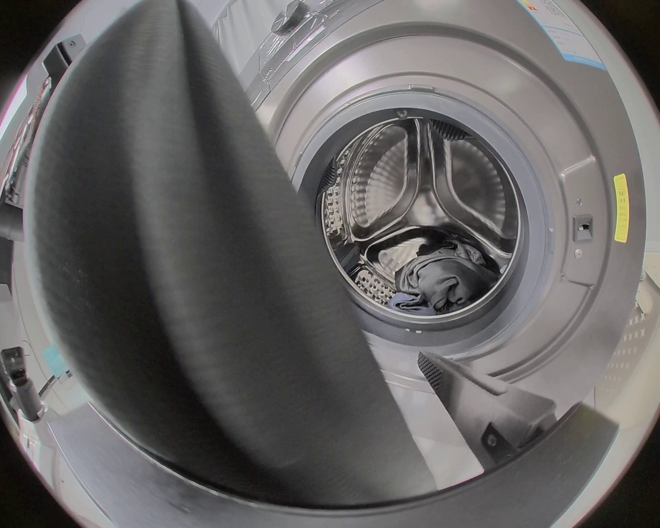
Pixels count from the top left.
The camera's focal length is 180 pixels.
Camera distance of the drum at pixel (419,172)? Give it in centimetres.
~35.8 centimetres
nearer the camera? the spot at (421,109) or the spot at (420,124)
the spot at (421,109)
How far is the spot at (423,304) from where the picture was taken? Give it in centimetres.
~31.6 centimetres
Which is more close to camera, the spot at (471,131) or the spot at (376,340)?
the spot at (471,131)
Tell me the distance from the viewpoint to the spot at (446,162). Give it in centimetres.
~31.8 centimetres
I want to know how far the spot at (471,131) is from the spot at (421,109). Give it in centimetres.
~4.4 centimetres
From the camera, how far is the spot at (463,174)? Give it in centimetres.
~30.8 centimetres
